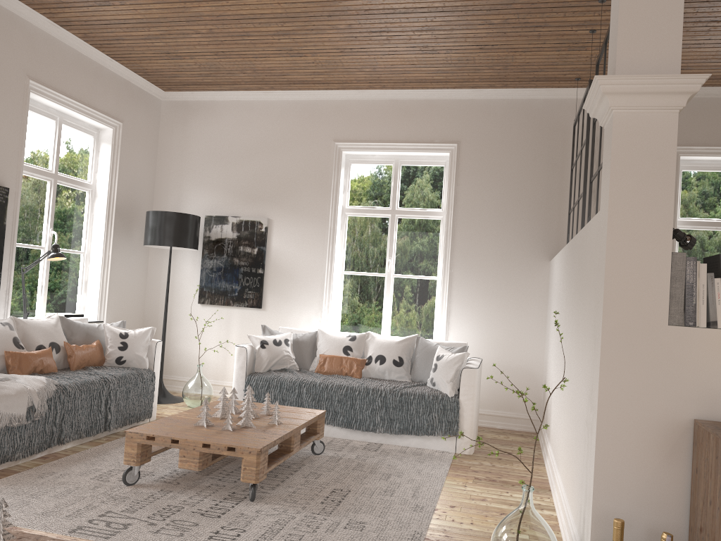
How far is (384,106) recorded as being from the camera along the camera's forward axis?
6.06 meters

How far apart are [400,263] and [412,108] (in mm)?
1490

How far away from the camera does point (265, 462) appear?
128 inches

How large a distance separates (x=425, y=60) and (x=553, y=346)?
254cm

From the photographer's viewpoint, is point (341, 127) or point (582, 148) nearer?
point (582, 148)

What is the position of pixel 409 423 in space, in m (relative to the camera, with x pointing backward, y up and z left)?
(-4.65, -1.14, -0.36)

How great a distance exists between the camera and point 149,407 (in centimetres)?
488

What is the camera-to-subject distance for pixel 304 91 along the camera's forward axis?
6.18 m

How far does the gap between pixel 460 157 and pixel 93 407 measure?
12.3ft

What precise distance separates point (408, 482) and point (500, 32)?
3202mm

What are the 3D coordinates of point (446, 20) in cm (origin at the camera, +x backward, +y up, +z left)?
(-444, 177, -61)

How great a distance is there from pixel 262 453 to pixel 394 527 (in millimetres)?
755

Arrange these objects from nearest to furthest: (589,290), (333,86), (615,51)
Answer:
(615,51) → (589,290) → (333,86)

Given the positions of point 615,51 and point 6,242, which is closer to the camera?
point 615,51

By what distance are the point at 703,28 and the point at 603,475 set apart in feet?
11.2

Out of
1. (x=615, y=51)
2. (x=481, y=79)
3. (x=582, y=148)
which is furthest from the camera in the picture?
(x=481, y=79)

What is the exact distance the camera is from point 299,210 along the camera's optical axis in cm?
620

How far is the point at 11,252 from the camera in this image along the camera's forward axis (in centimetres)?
474

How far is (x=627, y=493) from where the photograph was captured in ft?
7.57

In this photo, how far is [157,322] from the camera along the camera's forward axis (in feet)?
21.3

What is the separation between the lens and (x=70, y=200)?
18.5ft

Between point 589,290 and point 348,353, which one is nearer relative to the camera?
point 589,290

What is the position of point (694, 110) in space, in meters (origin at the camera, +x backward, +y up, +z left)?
(-5.42, 1.38, -2.90)
